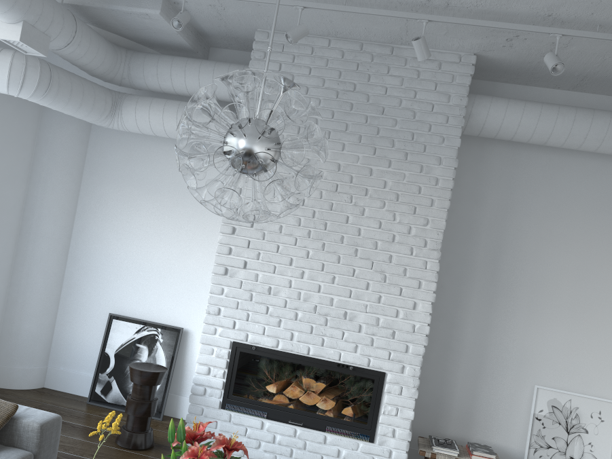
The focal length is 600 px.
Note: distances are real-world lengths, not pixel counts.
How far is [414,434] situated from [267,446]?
1235mm

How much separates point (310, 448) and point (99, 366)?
2020 millimetres

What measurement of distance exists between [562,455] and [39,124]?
5.04 m

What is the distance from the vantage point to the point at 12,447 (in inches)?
117

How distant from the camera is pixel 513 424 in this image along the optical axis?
473 cm

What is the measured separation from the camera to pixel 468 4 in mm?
3607

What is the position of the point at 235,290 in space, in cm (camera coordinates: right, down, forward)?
(-53, 46, 454)

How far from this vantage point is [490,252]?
4.84 m

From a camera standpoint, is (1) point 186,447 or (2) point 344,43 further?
(2) point 344,43

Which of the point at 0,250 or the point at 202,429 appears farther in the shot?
the point at 0,250

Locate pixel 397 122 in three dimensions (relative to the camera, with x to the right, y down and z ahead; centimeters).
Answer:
(67, -79, 443)

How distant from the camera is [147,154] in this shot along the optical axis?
5.35 meters

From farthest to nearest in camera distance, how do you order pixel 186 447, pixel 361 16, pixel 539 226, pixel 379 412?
pixel 539 226 → pixel 379 412 → pixel 361 16 → pixel 186 447

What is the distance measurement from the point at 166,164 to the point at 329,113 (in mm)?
1652

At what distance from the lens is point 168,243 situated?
5.26 m

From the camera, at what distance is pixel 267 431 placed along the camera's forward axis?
4445mm

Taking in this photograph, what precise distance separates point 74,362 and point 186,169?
3.90 m

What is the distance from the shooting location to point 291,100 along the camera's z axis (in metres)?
2.02

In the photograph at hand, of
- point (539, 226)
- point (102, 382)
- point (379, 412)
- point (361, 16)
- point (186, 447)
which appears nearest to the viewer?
point (186, 447)

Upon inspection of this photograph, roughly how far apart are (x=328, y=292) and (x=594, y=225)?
2174 mm

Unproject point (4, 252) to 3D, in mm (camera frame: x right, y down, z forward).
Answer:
(-2519, 190, 5026)

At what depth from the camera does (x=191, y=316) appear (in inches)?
204

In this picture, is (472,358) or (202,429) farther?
(472,358)
